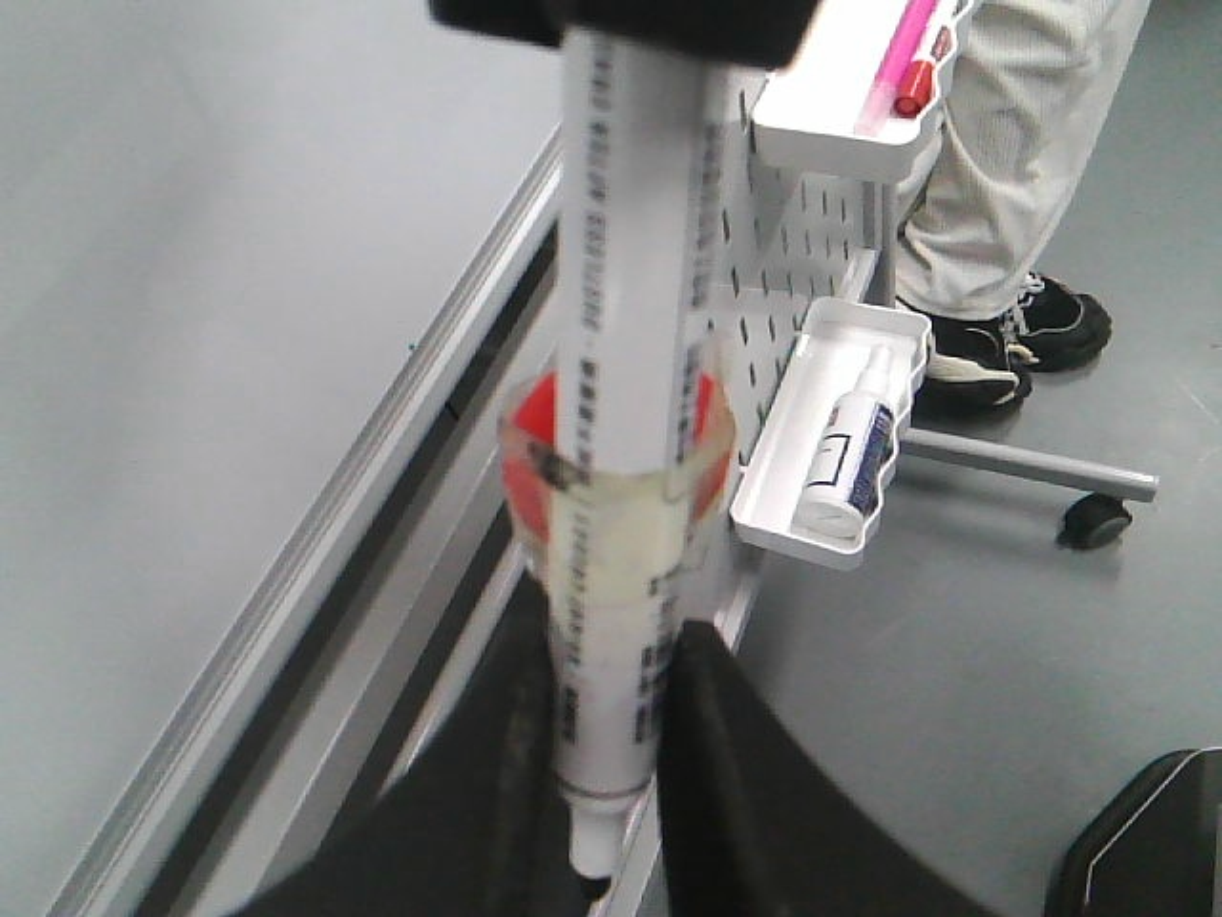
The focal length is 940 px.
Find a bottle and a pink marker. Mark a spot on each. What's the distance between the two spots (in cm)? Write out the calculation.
Bottle: at (842, 491), depth ≈ 57.7 cm
Pink marker: at (905, 39), depth ≈ 52.8 cm
Offset in the image plane ≈ 25.7 cm
Depth offset = 57.7 - 52.8 = 4.9 cm
Straight-line distance = √(offset in the image plane² + depth offset²) = √(25.7² + 4.9²) = 26.2 cm
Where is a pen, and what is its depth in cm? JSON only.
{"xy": [913, 94], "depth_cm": 49.7}
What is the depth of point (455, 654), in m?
0.326
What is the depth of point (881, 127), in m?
0.492
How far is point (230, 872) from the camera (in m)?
0.240
